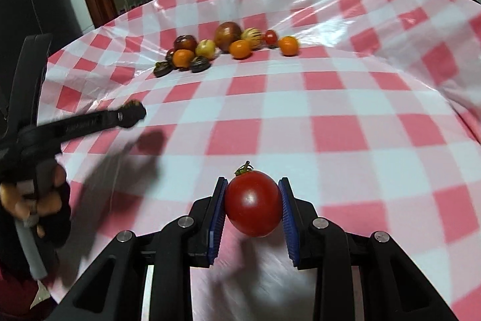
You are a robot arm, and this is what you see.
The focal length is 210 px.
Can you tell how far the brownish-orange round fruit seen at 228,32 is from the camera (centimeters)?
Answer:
around 38.8 centimeters
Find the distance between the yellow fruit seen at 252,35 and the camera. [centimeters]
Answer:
around 38.5 centimeters
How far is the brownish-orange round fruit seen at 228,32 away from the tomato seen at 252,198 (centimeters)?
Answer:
around 38.2 centimeters
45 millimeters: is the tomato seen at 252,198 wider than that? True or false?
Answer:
false
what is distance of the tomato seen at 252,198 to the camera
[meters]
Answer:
around 0.099 meters
